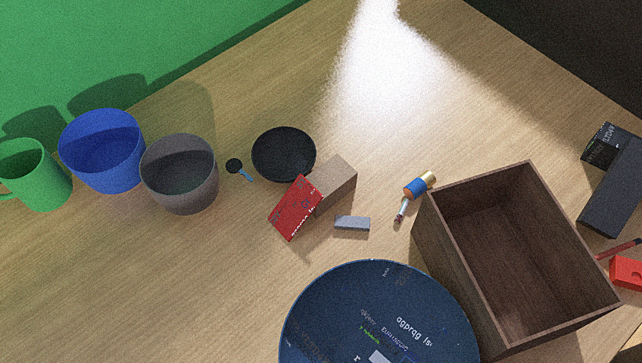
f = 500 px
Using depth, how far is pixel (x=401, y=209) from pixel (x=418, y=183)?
5cm

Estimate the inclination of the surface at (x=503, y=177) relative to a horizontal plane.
90°

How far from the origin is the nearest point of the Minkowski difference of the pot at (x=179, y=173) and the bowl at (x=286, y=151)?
5cm

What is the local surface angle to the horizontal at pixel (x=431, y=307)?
52°

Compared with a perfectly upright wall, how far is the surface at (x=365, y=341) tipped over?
90°

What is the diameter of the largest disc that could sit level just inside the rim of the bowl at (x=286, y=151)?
10cm

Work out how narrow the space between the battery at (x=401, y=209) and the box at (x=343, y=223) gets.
4cm

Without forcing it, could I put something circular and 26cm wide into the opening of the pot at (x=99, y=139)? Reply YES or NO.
NO

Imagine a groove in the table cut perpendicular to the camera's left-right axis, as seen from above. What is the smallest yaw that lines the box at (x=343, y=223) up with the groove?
86°

